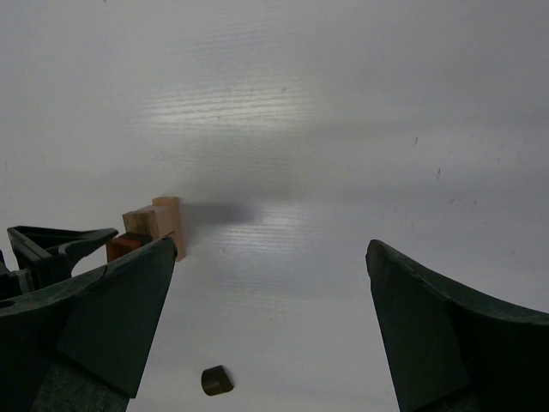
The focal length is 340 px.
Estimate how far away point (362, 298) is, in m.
0.361
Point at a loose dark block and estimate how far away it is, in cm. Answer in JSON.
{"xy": [217, 379], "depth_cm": 42.2}
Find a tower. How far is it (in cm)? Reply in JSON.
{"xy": [154, 221], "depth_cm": 34.1}
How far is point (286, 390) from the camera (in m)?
0.414
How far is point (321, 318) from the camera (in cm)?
37.9
